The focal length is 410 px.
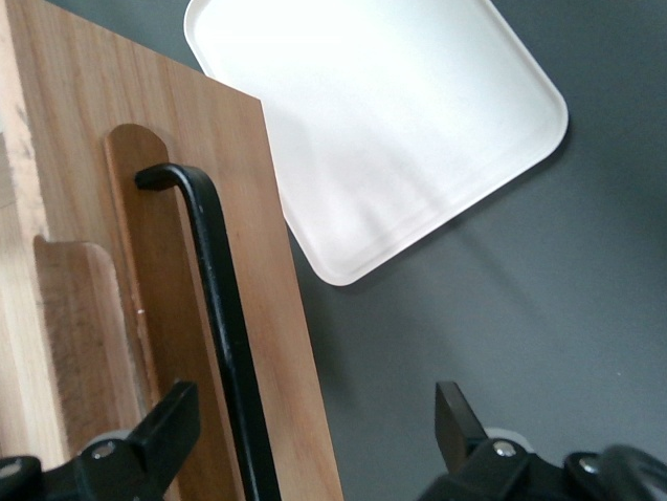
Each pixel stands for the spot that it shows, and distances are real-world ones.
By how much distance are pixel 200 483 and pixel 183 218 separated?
0.351 ft

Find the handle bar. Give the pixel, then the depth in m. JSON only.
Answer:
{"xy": [223, 314], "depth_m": 0.145}

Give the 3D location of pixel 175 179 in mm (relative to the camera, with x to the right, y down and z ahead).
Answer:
(-59, -26, 150)

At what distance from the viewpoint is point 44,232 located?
132 millimetres

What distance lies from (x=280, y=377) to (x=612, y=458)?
162 mm

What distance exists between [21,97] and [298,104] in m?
0.316

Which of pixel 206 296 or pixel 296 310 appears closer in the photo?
pixel 206 296

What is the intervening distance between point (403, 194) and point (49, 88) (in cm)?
29.3

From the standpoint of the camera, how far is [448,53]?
35.2 centimetres

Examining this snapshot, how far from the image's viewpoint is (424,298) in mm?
384

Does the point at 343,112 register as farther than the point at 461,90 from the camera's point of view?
Yes

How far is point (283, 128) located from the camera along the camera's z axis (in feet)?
1.428

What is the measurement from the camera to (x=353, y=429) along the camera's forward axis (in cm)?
43.3

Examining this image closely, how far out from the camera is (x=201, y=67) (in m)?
0.480

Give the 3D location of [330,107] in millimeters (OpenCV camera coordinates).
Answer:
(-3, -145, 408)

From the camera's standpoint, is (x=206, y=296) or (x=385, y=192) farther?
(x=385, y=192)

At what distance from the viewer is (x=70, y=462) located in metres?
0.100

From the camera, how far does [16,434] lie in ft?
1.072
